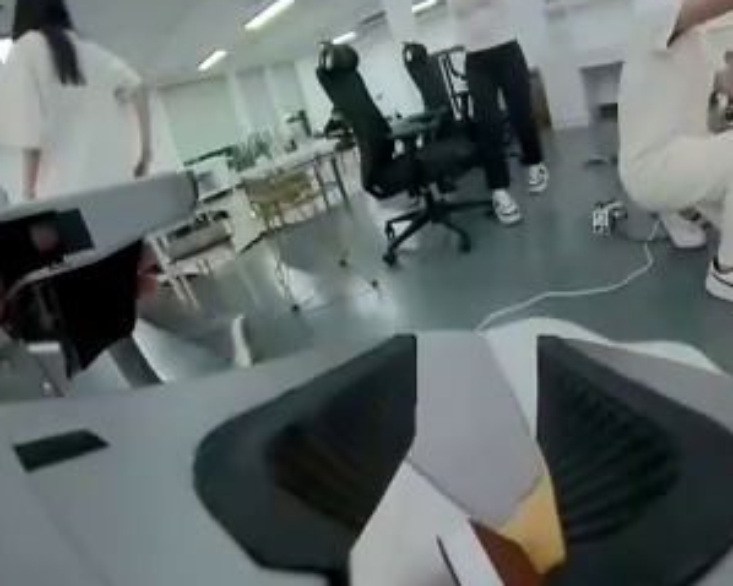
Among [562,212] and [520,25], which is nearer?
[562,212]

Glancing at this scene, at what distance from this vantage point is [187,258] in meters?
1.750

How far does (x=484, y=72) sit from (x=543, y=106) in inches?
91.15

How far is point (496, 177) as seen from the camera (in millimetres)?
1910

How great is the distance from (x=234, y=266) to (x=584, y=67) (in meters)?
3.609

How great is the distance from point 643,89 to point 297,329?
1666mm

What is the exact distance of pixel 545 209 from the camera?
1.844 metres

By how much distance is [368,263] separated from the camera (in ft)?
6.847

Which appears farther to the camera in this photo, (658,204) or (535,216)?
(535,216)

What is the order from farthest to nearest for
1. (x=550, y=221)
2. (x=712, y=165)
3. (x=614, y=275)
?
(x=550, y=221) > (x=614, y=275) > (x=712, y=165)

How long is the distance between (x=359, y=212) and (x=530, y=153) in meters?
1.480

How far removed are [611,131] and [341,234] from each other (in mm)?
2502

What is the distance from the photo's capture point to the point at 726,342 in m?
0.754

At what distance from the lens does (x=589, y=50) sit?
244.2 cm

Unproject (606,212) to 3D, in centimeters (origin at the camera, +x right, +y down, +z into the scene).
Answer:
(102.9, -29.5, 135.9)

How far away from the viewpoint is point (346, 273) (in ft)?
6.871

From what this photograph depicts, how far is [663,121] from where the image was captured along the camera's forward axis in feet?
2.522

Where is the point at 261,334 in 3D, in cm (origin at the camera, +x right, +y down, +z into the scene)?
(-48.8, 20.2, 184.5)

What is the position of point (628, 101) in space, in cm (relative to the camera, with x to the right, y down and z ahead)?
(80.2, -55.0, 83.6)

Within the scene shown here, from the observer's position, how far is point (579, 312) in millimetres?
1136

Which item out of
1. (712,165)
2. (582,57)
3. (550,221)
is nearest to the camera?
(712,165)

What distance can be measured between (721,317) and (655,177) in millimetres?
483
